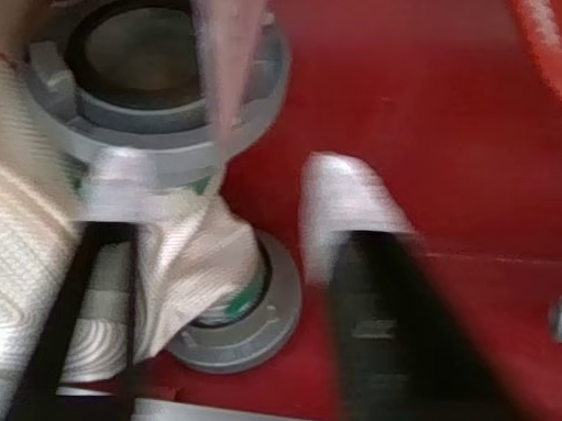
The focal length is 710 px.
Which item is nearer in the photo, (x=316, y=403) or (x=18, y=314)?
(x=18, y=314)

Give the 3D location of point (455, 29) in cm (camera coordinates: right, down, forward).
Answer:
(7.5, -8.1, 33.2)

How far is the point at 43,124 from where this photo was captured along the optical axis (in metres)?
0.267

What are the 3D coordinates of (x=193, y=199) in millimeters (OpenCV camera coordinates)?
(-41, -6, 322)

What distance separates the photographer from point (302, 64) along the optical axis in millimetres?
358

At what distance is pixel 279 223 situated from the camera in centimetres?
48.2

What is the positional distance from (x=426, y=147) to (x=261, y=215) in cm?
12.2

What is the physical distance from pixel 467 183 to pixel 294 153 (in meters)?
0.100

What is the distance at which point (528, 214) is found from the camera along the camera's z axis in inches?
17.70

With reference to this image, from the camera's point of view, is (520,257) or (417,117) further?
(520,257)

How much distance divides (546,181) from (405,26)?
5.58 inches

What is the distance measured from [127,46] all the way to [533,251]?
0.305 meters

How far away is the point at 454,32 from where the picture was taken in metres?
0.334

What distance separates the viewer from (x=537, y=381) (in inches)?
17.47

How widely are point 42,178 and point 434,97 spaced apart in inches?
7.84

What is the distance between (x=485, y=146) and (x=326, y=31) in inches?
4.65

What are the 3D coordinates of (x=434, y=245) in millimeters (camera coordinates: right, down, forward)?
(96, 22, 486)

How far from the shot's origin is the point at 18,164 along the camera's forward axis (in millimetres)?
271

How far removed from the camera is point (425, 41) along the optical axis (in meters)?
0.340

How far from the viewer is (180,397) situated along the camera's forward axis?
465mm
